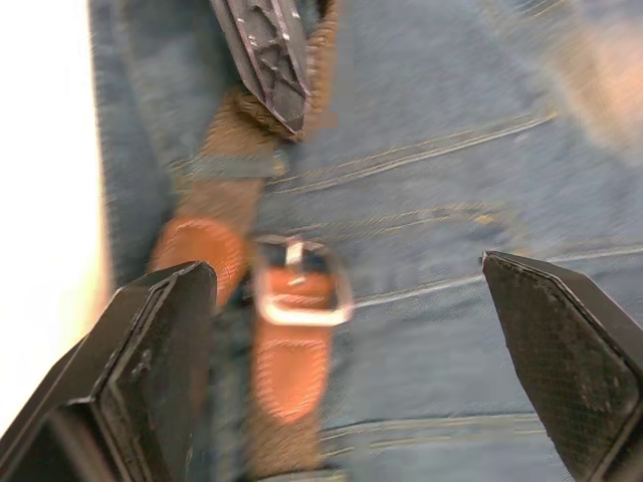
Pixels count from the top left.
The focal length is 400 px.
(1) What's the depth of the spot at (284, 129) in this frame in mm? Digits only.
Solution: 199
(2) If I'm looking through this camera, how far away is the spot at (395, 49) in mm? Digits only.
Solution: 248
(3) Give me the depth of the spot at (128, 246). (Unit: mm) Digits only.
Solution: 179
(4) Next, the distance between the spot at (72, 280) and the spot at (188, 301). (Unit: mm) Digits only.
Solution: 121
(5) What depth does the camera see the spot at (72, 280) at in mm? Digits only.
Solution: 173
